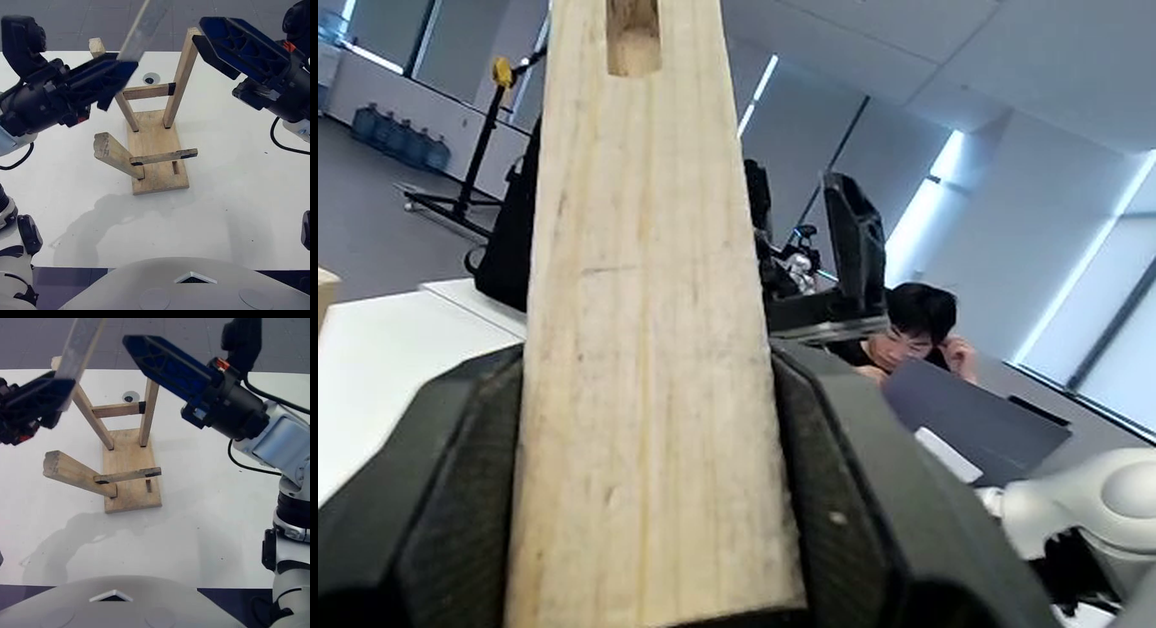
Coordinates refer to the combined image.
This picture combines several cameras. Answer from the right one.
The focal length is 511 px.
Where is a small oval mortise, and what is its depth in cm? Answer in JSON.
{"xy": [635, 26], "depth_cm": 11.4}
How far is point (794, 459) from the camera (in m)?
0.07
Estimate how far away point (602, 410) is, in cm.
7.8
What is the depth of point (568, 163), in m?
0.10
